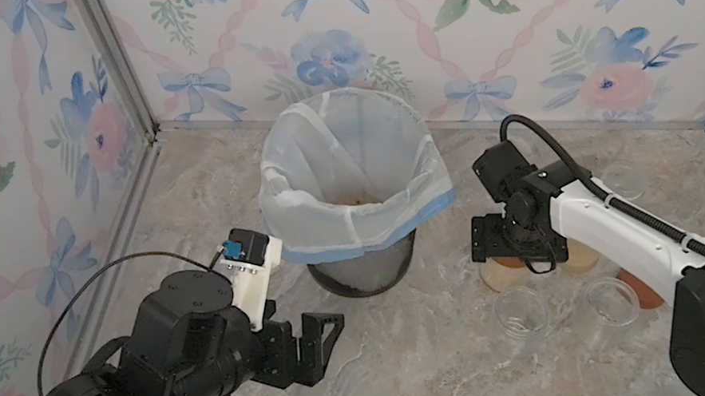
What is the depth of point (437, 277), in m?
1.017
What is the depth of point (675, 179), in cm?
115.2
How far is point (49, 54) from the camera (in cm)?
92.4
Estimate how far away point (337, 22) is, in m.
1.079
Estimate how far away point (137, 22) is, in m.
1.074
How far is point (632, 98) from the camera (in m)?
1.225
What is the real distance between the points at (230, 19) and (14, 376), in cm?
66.0
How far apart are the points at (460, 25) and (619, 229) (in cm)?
60.6
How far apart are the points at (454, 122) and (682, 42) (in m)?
0.456
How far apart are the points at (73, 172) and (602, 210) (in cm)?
85.2
